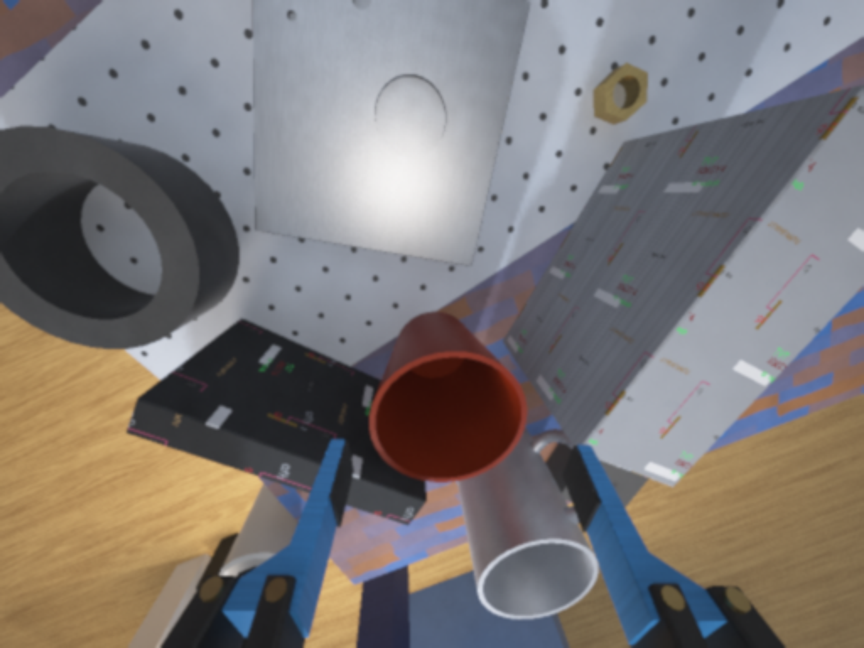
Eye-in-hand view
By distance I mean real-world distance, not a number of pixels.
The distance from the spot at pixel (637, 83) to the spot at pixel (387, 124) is 15 cm.
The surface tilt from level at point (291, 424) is 90°.
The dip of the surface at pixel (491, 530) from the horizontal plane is 90°.
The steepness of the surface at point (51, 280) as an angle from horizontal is 90°.
